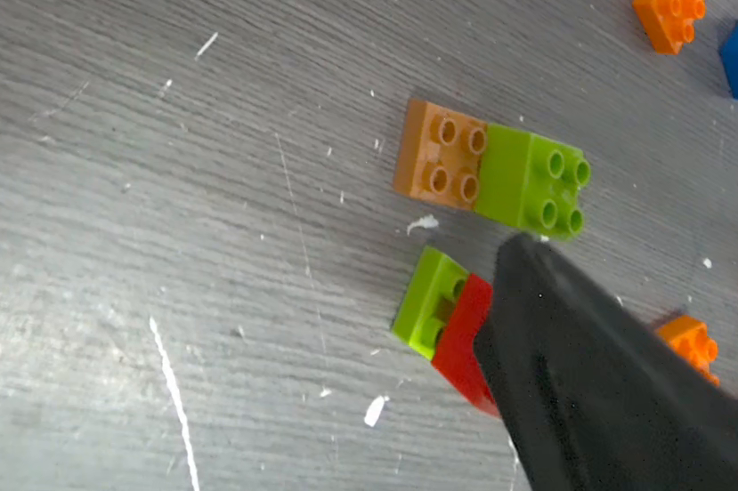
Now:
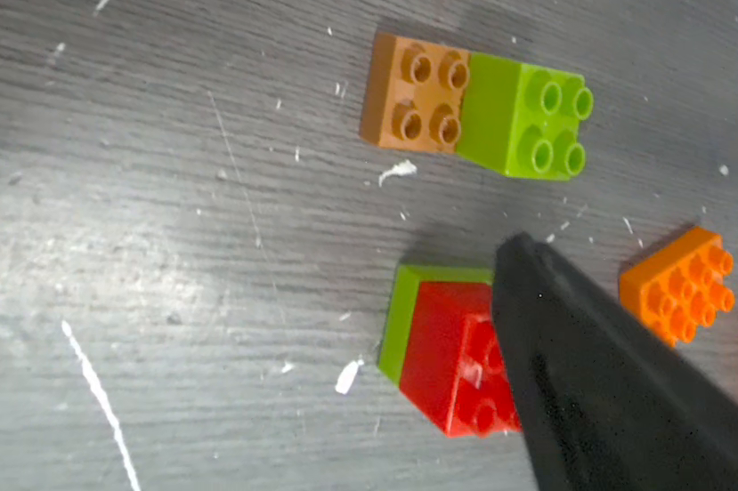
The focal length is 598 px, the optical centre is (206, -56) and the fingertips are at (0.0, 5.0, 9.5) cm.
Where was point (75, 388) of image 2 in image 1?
[155, 381]
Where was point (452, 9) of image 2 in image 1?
[471, 86]
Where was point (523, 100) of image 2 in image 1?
[531, 163]
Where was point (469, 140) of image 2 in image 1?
[485, 197]
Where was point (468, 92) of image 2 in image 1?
[485, 156]
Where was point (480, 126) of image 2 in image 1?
[495, 186]
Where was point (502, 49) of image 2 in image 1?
[512, 124]
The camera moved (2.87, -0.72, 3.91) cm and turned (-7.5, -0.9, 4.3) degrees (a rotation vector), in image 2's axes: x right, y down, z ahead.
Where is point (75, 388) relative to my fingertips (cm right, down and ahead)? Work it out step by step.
In image 1: (155, 381)
Lens distortion: small
Without the rotation = (155, 381) rotated by (7.5, 0.9, -4.3) degrees = (196, 273)
Shift in x = 196 - 75 = 121 px
Pixels from centre = 196 - 206 = -10 px
Depth = (focal length × move right - pixels from centre × move ahead) / shift = (598 × 2.87 - (-10) × 3.91) / 121 = (1716.26 - (-39.1)) / 121 = 1755.36 / 121 = 14.5 cm
Right of the camera ≈ -3.2 cm
Down from the camera ≈ 10.1 cm
From the fingertips = (right, down, depth) - fingertips = (-3.2, 10.1, 14.5) - (0.0, 5.0, 9.5) = (-3.2, 5.1, 5.0) cm
Would the fingertips close on that exact spot? no
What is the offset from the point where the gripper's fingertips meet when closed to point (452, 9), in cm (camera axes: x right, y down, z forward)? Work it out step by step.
In image 1: (471, 86)
Lens distortion: small
Without the rotation = (471, 86) rotated by (7.5, 0.9, -4.3) degrees = (484, -14)
Shift in x = 484 - 452 = 32 px
Pixels from centre = 484 - 206 = 278 px
Depth = (focal length × move right - pixels from centre × move ahead) / shift = (598 × 2.87 - 278 × 3.91) / 32 = (1716.26 - 1086.98) / 32 = 629.28 / 32 = 19.7 cm
Right of the camera = (x - centre x) × depth / focal length = (452 - 206) × 19.7 / 598 = 8.1 cm
Down from the camera = (y - centre y) × depth / focal length = (9 - (-56)) × 19.7 / 598 = 2.1 cm
From the fingertips = (right, down, depth) - fingertips = (8.1, 2.1, 19.7) - (0.0, 5.0, 9.5) = (8.1, -2.9, 10.2) cm
Would the fingertips close on that exact spot? no
